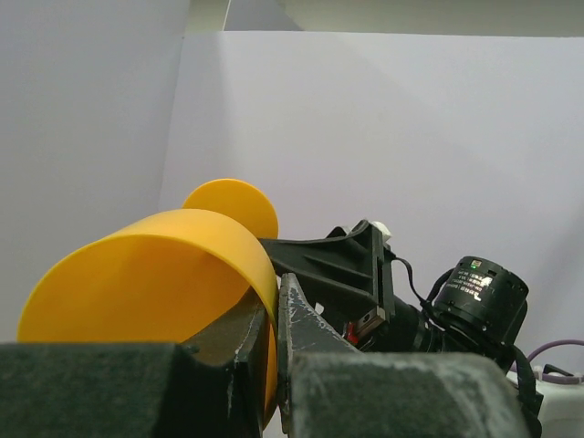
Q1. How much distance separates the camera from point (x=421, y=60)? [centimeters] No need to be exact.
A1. About 70 centimeters.

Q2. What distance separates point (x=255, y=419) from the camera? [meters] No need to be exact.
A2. About 0.08 meters.

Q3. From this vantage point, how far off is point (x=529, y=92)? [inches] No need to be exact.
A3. About 25 inches.

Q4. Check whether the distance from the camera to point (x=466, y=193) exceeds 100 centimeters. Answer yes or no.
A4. No.

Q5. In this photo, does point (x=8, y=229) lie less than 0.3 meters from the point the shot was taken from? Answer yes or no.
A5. No.

